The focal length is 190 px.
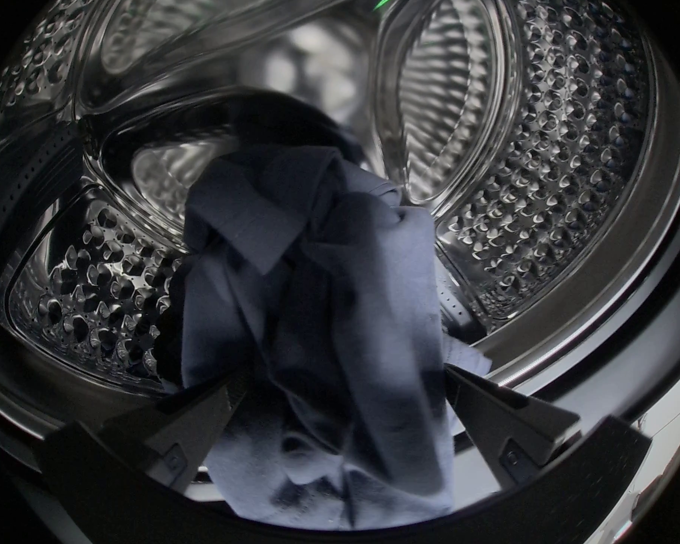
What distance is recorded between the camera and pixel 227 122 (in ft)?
0.424

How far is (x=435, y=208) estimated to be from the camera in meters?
0.279

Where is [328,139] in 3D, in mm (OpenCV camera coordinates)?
(-11, -128, 165)

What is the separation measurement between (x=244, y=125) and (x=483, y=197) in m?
0.304

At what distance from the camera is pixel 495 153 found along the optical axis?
19.9cm

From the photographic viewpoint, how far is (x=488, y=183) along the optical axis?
21.7 centimetres

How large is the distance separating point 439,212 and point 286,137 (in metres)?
0.240

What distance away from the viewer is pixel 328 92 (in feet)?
0.415

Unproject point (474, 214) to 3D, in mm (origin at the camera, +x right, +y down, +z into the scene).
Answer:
(193, -81, 238)

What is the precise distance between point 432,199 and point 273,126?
242mm

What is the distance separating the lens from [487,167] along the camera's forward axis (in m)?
0.214

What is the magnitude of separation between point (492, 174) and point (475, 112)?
0.320 feet

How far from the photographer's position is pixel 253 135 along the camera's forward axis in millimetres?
150

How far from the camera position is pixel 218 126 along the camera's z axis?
0.428 ft
